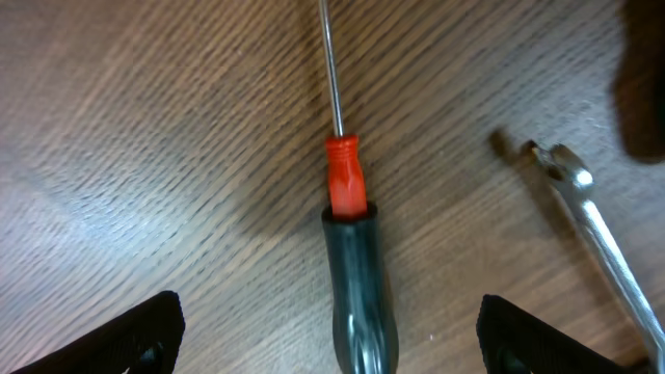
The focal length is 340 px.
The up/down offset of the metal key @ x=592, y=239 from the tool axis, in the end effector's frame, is 0.8 cm up.
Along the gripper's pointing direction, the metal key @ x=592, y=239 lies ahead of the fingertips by 2.3 cm.
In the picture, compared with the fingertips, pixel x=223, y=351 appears lower.
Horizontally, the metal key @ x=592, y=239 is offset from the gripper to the right.
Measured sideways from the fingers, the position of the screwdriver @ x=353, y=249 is 0.8 cm to the right.
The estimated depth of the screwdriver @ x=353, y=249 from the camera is 10.5 cm.
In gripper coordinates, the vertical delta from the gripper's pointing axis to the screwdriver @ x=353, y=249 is 1.0 cm up.
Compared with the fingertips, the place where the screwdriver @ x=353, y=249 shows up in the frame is higher.
